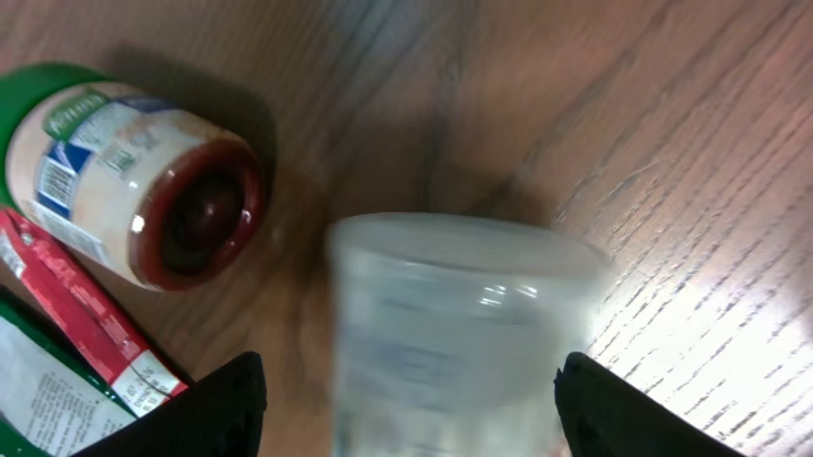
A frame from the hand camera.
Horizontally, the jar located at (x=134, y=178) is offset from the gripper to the left.
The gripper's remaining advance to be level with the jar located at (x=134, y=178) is 4.9 cm.
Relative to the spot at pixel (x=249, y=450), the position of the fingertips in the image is higher.
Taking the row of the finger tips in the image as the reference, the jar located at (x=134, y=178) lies above it.
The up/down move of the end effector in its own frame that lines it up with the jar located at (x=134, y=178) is 3.1 cm up.
